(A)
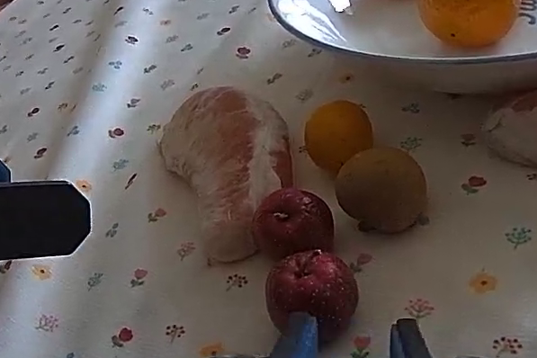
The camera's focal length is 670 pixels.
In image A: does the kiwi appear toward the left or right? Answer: right
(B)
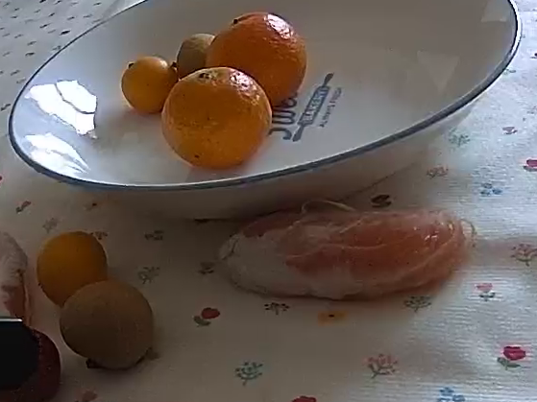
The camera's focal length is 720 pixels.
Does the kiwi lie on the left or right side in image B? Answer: left
